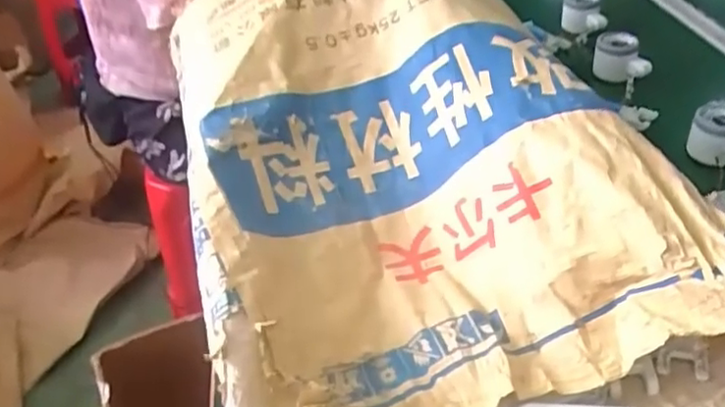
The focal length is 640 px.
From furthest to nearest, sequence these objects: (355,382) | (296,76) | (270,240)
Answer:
(296,76), (270,240), (355,382)

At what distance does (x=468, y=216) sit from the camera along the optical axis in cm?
56.0

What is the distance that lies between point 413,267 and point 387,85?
209mm

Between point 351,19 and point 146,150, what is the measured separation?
74.9 cm

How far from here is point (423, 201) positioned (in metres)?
0.599

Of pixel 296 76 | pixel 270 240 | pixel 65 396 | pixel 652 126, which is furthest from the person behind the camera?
pixel 65 396

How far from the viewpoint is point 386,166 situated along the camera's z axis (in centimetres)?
63.6

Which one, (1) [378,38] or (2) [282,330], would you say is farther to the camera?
(1) [378,38]

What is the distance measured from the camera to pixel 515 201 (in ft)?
1.715

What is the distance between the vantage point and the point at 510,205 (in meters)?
0.525

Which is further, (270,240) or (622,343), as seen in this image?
(270,240)

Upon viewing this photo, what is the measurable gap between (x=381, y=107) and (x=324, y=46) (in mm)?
98

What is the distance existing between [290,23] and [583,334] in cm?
45.9

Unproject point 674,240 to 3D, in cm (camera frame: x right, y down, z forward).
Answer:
(22.8, 2.7, 44.3)

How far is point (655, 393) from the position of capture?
478 mm

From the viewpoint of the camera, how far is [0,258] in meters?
2.204

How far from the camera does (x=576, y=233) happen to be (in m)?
0.491

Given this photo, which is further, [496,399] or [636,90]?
[636,90]

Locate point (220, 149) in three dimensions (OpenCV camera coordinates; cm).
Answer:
(-12.9, -4.9, 60.7)

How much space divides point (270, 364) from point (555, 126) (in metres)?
0.301

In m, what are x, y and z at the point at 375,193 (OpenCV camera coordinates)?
(0.014, -0.010, 0.627)

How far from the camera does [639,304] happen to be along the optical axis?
1.530ft

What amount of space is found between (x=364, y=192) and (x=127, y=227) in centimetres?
173.7
